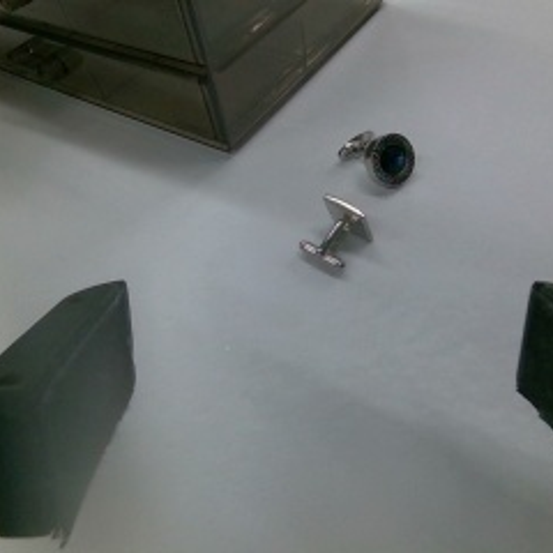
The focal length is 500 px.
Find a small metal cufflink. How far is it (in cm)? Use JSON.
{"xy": [388, 155], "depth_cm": 17.3}
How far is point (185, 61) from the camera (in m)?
0.179
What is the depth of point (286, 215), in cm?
18.0
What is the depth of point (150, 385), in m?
0.148
